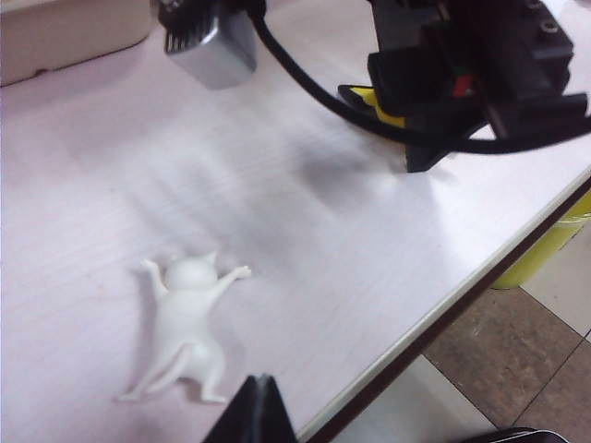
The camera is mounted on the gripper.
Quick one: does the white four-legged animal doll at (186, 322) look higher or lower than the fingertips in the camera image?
higher
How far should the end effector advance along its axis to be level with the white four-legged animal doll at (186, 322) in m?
0.047 m
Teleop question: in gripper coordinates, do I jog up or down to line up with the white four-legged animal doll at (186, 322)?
down
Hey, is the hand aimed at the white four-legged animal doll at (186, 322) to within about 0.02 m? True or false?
false
